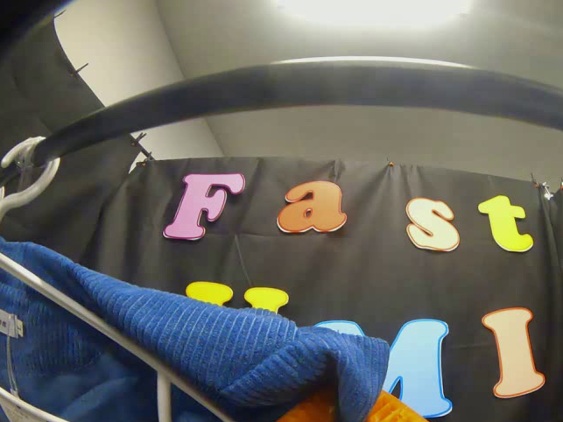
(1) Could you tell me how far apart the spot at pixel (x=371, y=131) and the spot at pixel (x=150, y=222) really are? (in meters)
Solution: 1.893 meters
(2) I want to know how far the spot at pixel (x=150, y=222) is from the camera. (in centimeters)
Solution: 97.9 centimeters
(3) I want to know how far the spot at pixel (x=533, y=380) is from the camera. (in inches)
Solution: 14.1 inches
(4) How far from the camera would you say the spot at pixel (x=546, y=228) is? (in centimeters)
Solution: 68.1 centimeters
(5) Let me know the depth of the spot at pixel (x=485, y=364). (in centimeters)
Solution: 44.4 centimeters
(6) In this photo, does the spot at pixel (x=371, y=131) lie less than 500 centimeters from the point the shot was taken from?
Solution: Yes
